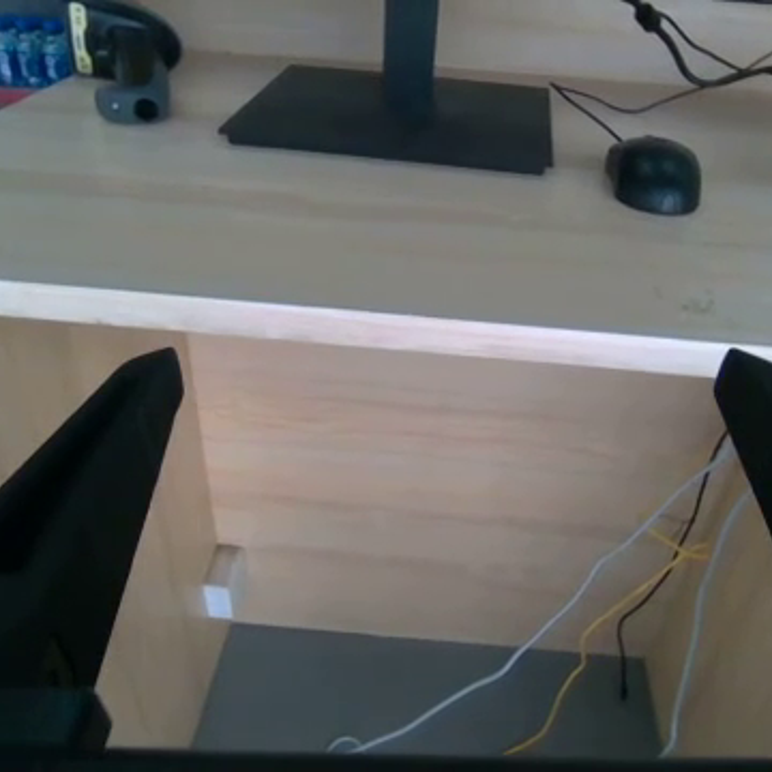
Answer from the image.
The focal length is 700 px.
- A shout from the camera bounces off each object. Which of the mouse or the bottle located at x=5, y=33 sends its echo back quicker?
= the mouse
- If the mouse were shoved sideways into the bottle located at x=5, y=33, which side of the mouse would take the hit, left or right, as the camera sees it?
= left
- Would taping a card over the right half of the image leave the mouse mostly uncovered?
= no
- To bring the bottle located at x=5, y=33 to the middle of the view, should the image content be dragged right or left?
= right
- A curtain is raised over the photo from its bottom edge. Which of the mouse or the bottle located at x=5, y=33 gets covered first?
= the mouse
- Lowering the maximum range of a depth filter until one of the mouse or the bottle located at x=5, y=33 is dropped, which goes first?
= the bottle
